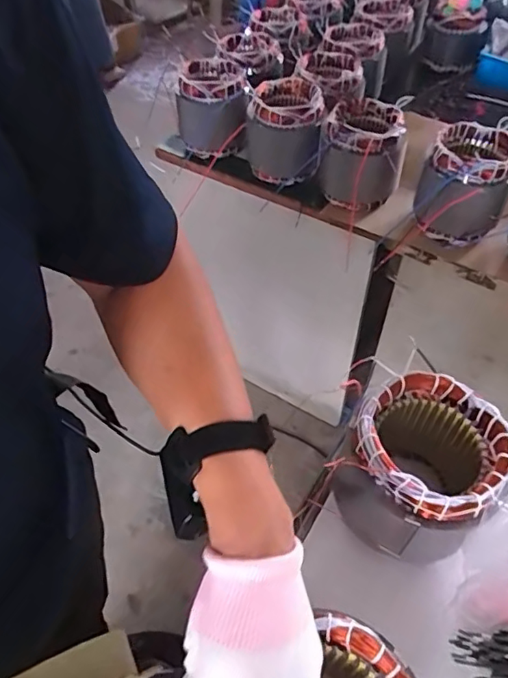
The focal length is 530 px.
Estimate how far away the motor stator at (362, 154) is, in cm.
102.4
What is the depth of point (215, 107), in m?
1.076
